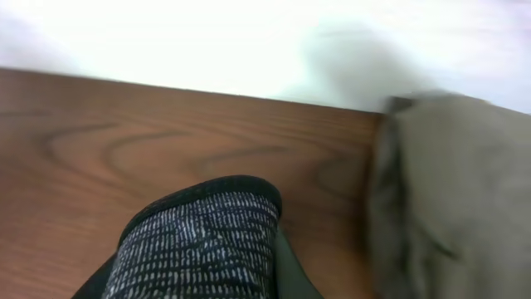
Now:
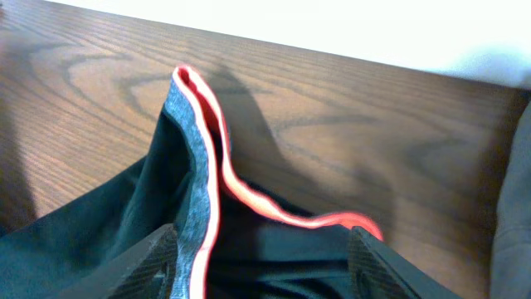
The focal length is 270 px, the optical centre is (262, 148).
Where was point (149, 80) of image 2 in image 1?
[71, 134]
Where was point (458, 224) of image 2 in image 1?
[350, 224]
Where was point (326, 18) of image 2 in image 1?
[229, 71]
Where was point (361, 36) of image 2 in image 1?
[259, 84]
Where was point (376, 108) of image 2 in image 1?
[279, 139]
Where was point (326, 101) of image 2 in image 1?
[238, 138]
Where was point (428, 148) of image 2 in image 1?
[322, 166]
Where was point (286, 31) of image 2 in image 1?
[199, 82]
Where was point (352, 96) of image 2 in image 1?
[259, 132]
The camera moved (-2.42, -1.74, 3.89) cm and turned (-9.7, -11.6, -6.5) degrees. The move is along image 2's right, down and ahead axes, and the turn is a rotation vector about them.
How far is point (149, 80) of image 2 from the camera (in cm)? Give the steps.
Same point in image 1: (71, 134)
Lens distortion: small
With the camera's turn undone = (71, 134) rotated by (9.7, 11.6, 6.5) degrees = (145, 74)
Parallax in y = 74 - 80 = -6 px, too small to triangulate
Depth by eye: about 33.1 cm
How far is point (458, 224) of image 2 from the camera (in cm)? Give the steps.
Same point in image 1: (350, 224)
Lens distortion: small
With the camera's turn undone = (350, 224) rotated by (9.7, 11.6, 6.5) degrees = (403, 194)
Parallax in x = 403 - 458 = -55 px
Pixels from centre = 403 - 262 = 141 px
Depth = (focal length * move right - pixels from centre * move ahead) / parallax = (270 * (-2.42) - 141 * 3.89) / (-55) = (-653.4 - 548.49) / (-55) = -1201.89 / (-55) = 21.9 cm
